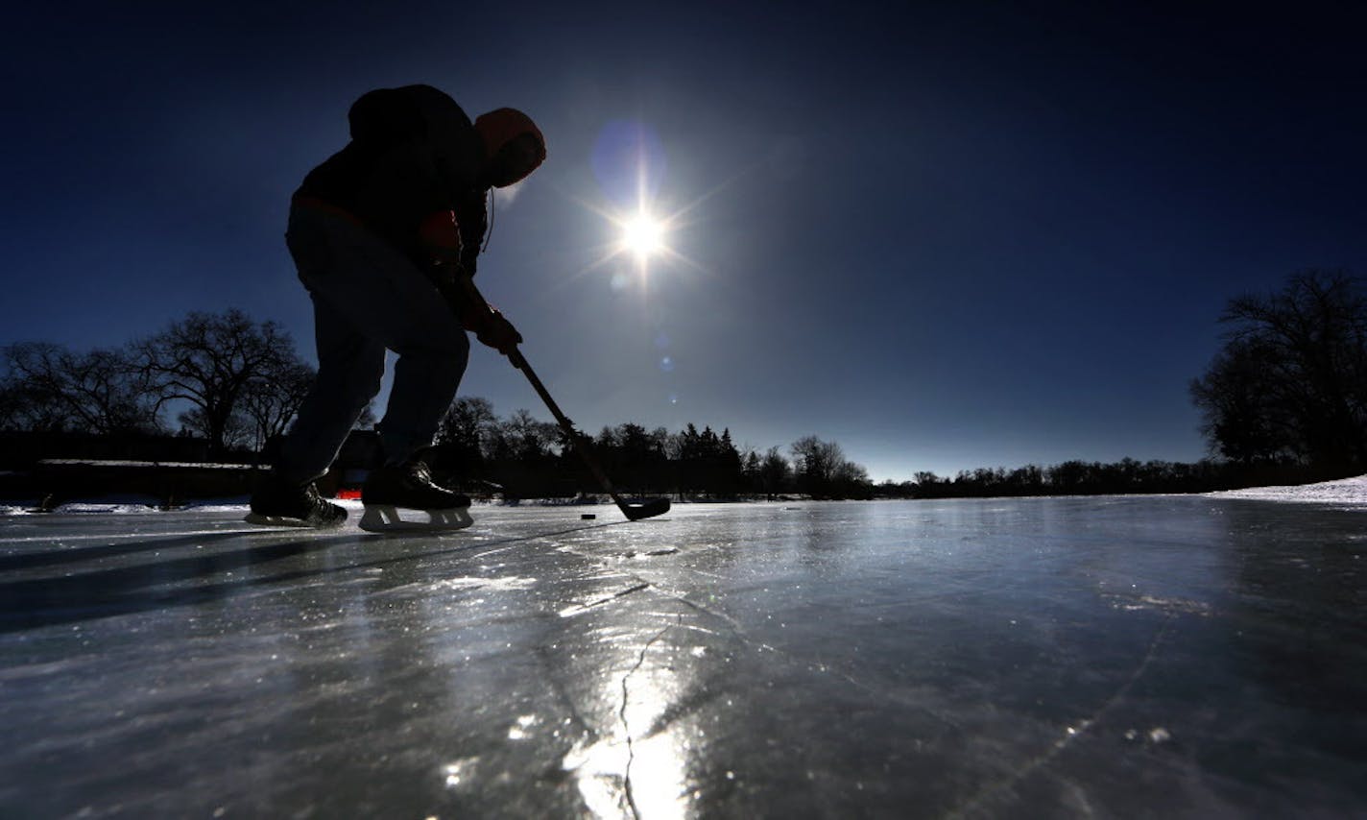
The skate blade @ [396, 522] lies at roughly 6.9 ft from the camera.
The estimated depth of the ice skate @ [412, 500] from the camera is 6.6 ft.
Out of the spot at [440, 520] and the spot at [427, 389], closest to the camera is the spot at [427, 389].
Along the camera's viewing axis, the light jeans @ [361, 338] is 6.3 ft out.
